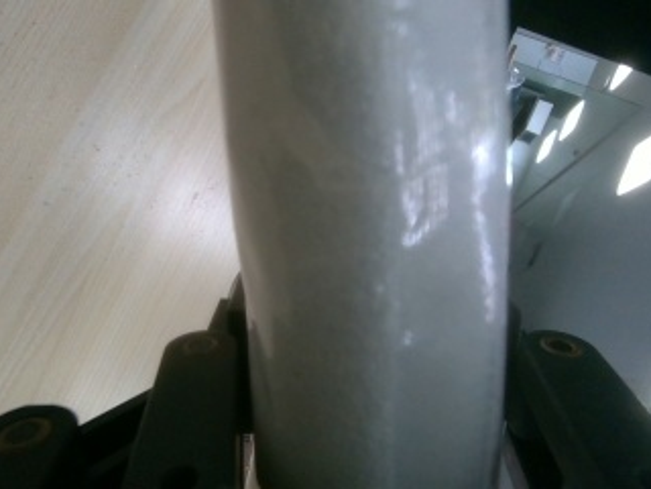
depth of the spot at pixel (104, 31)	18.9 cm
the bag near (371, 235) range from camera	5.9 cm
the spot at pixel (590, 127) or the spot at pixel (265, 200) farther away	the spot at pixel (590, 127)
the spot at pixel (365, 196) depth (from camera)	5.8 cm
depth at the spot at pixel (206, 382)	6.5 cm
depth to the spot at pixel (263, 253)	6.4 cm
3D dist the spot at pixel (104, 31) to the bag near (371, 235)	18.9 cm
